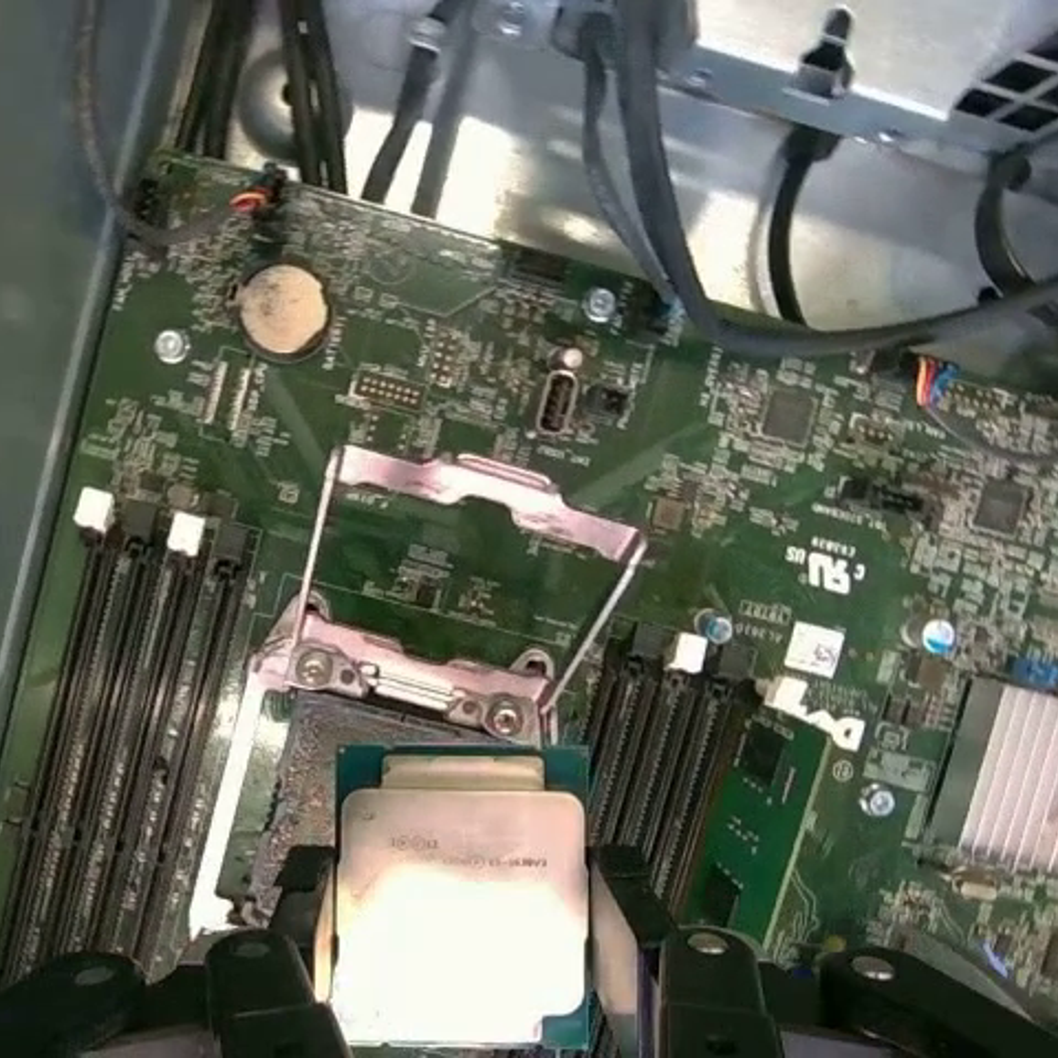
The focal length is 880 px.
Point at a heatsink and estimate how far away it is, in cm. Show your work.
Location: (1032, 799)
Endpoints: (1024, 871), (1057, 698)
Apparent span = √((1057 - 1024)² + (871 - 698)²) = 176 px
Physical span ≈ 4.3 cm
Distance from the camera = focal length · physical span / apparent span = 880 · 4.3 / 176 = 21.5 cm
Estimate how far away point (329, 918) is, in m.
0.137
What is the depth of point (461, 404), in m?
0.207
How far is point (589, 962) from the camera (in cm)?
15.3
